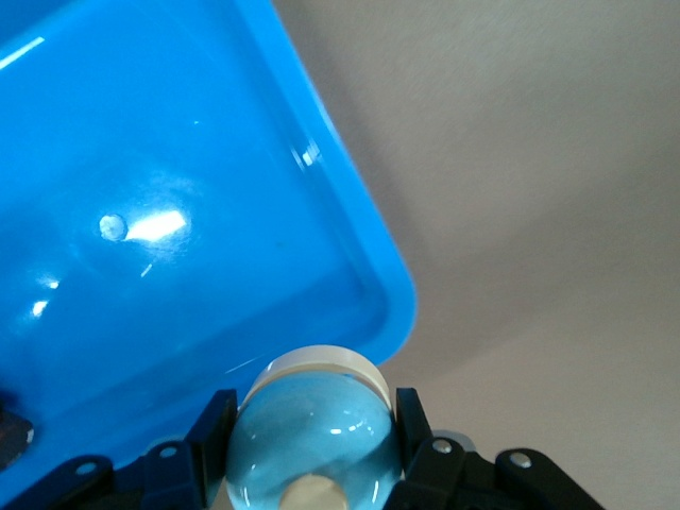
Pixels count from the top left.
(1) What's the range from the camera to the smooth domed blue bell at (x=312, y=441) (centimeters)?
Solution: approx. 11.5 centimeters
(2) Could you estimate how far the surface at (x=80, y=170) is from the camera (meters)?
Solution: approx. 0.232 meters
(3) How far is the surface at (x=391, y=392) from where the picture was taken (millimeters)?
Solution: approx. 254 millimeters
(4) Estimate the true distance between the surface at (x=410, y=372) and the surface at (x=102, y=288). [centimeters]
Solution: approx. 19.2 centimeters
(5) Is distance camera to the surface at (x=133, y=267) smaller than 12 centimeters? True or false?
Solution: false
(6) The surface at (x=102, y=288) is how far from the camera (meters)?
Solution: approx. 0.244 meters
